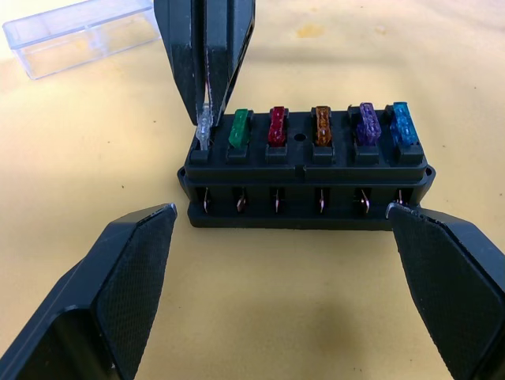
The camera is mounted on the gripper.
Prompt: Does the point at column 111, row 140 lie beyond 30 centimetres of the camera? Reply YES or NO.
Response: NO

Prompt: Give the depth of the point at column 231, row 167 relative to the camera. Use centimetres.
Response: 11.6 centimetres

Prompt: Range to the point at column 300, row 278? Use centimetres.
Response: 11.5 centimetres

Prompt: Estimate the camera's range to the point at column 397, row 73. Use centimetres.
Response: 18.8 centimetres

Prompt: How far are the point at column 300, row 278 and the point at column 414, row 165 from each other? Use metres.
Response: 0.058 metres

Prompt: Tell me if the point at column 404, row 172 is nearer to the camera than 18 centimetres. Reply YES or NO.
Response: YES

